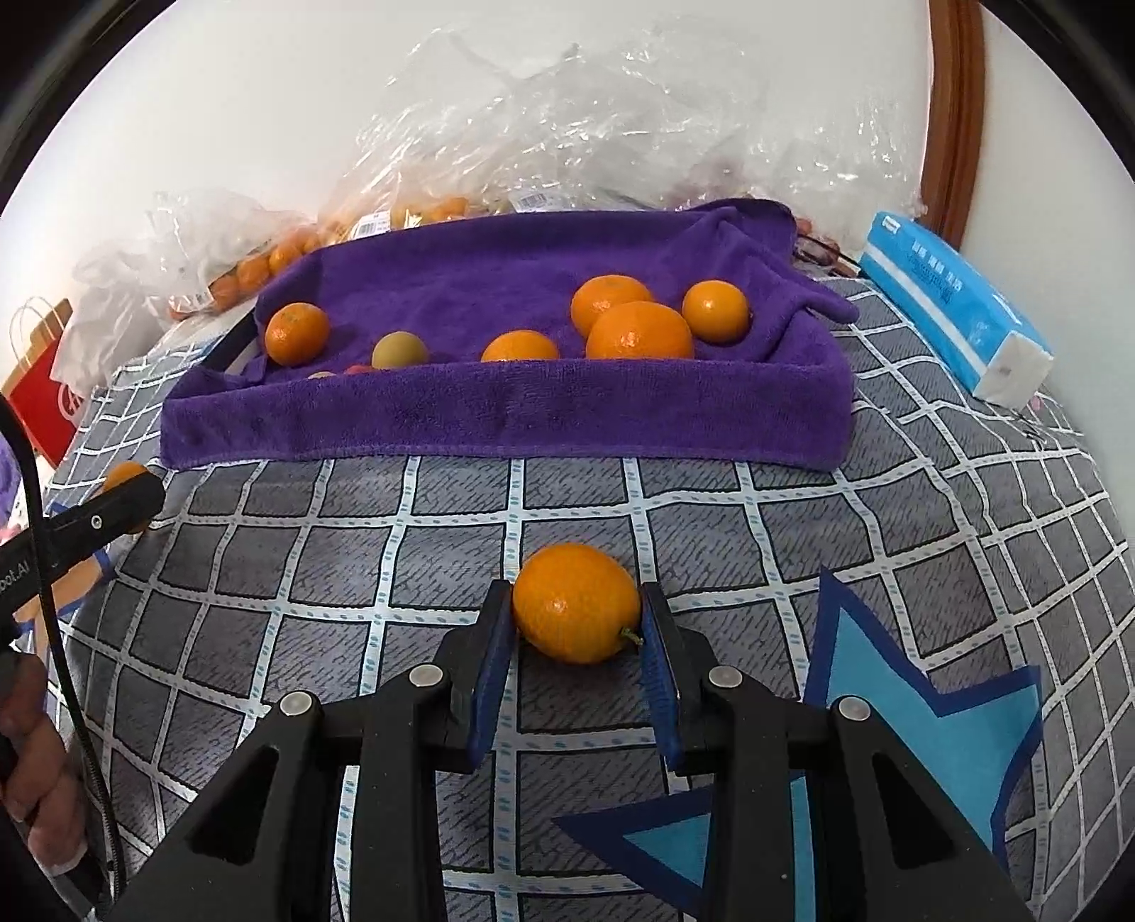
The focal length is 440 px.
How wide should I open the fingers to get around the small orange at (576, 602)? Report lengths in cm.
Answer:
around 3 centimeters
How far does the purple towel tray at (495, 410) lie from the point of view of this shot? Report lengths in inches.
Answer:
around 6 inches
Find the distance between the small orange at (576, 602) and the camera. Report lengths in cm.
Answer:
around 10 centimeters
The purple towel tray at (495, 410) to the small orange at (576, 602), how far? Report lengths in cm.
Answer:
around 8 centimeters
